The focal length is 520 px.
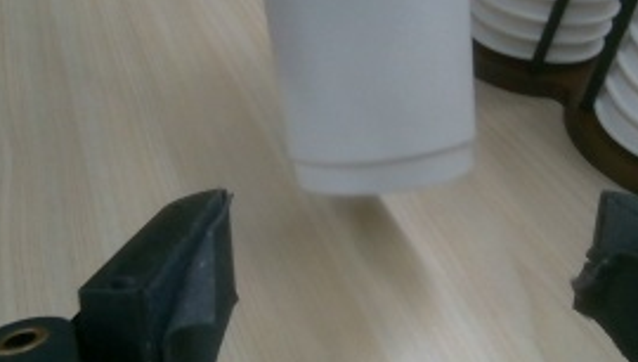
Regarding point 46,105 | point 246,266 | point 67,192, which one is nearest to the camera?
point 246,266

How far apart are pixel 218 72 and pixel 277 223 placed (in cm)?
11.3

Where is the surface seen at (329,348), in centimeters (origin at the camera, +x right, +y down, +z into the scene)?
(0.4, 5.9, 17.9)

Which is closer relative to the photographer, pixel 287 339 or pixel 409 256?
pixel 287 339

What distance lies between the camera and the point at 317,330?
0.604 feet

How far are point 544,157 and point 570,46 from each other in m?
0.070

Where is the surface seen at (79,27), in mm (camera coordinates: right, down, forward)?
(-141, -91, 317)

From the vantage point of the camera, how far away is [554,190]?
0.760ft

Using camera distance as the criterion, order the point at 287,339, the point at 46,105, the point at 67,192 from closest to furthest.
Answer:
the point at 287,339
the point at 67,192
the point at 46,105

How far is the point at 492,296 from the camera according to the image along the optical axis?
0.633 feet

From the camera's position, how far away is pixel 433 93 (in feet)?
0.476

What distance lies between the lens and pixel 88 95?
0.273m

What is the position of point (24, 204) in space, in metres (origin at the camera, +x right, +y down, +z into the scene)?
(-0.121, 0.010, 0.223)

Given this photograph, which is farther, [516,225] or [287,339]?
[516,225]

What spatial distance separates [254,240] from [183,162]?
5.7cm

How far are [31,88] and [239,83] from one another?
105 millimetres

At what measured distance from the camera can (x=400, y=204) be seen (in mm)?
225

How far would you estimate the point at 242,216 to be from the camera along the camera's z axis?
219 millimetres

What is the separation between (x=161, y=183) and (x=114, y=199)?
0.020 m

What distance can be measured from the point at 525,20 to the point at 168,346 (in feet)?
0.839

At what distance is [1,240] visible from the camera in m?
0.210

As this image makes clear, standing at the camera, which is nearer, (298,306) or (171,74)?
(298,306)

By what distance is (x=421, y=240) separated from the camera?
212 millimetres
